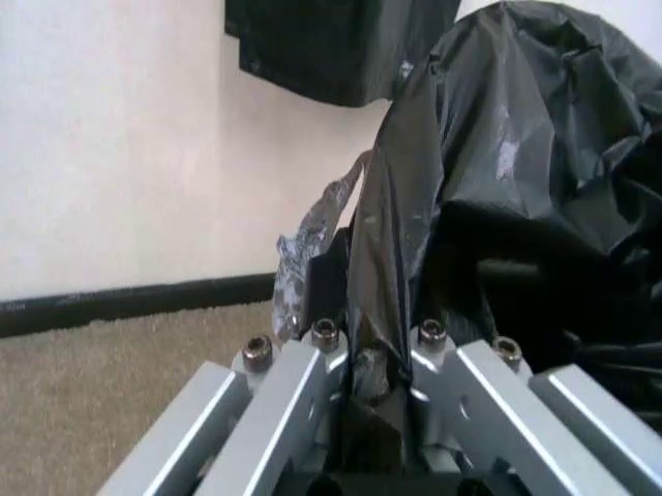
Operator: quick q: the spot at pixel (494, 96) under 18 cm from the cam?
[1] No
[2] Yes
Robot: 2
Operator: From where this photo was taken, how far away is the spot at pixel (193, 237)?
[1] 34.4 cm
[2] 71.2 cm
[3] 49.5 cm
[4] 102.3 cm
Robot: 3
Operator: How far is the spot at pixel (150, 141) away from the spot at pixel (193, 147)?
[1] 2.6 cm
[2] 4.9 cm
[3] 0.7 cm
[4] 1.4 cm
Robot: 2
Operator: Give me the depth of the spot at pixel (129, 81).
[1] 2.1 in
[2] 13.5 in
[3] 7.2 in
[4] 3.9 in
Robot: 2
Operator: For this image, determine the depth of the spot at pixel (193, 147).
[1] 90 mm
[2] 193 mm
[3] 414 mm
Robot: 3
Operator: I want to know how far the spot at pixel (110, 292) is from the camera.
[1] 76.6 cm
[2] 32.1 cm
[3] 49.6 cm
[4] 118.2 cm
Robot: 3
